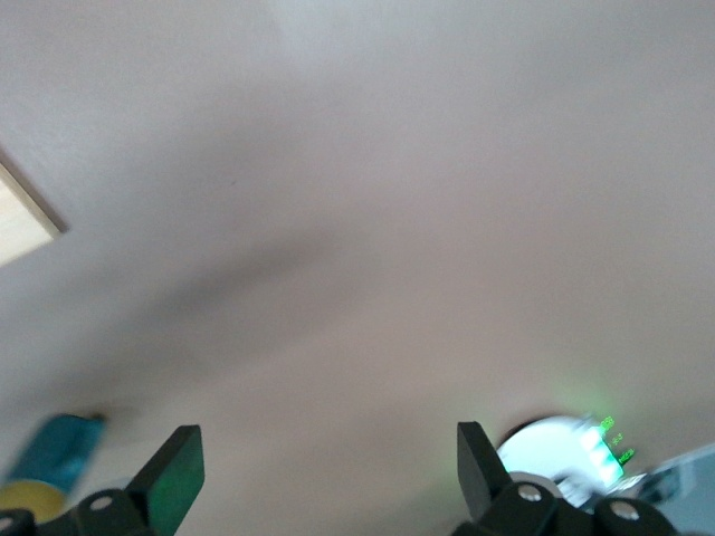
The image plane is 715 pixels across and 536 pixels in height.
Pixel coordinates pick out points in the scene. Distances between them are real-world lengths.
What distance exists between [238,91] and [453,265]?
300 millimetres

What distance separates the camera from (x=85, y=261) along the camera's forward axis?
468mm

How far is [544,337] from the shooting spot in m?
0.587

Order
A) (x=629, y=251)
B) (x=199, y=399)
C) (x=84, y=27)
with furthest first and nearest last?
(x=199, y=399), (x=629, y=251), (x=84, y=27)

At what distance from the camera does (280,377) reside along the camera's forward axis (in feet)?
1.882

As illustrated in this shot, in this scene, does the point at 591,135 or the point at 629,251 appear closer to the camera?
the point at 591,135

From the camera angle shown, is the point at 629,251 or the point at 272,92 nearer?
the point at 272,92

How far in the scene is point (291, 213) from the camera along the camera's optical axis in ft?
1.529

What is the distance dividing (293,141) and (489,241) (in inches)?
9.87

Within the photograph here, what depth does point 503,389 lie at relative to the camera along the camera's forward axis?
0.626 metres

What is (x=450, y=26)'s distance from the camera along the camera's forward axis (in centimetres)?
39.5

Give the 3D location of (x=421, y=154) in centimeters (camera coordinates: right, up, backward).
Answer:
(6.4, 12.0, -45.0)

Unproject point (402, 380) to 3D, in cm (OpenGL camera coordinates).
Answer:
(5.9, -15.3, -59.8)

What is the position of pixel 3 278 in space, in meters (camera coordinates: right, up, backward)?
(-0.387, -0.010, -0.466)

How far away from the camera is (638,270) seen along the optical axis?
0.549 metres

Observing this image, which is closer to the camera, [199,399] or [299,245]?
[299,245]

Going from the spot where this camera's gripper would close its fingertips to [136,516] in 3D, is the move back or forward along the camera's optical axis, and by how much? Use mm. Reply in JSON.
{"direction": "back", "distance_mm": 65}

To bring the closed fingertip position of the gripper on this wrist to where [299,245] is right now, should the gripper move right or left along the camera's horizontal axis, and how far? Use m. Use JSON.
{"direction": "left", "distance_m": 0.057}

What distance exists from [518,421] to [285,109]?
55.8 centimetres

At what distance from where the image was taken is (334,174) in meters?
0.451

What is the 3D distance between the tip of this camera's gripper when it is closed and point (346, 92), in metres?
0.339

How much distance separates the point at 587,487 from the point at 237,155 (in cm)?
62.5

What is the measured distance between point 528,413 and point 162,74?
0.648 metres

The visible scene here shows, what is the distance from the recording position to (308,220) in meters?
0.472

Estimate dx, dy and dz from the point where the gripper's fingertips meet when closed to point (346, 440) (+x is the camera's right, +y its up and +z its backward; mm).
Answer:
(-9, -196, -481)

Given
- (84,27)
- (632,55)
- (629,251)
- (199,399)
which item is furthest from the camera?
(199,399)

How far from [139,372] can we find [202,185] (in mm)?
268
